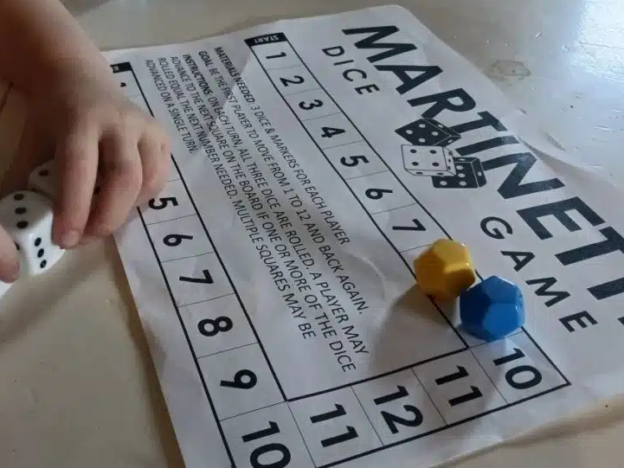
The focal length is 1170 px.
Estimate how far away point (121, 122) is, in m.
0.361
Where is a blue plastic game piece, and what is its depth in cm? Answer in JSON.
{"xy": [492, 309], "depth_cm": 31.3}
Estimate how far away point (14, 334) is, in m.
0.321
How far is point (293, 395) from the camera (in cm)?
30.3
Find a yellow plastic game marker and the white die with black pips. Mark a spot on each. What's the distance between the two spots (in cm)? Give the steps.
Yellow plastic game marker: pixel (444, 270), depth ≈ 32.4 cm
White die with black pips: pixel (29, 229), depth ≈ 32.9 cm
Offset in the image plane ≈ 11.7 cm
Depth offset = 32.9 - 32.4 = 0.5 cm
Total distance = √(offset in the image plane² + depth offset²) = √(11.7² + 0.5²) = 11.7 cm
